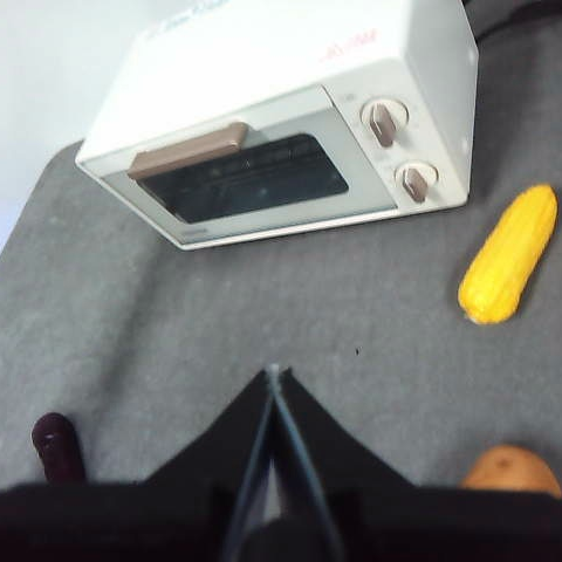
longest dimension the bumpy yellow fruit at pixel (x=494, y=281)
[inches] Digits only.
5.2
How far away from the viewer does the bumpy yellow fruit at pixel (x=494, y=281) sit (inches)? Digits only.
16.5
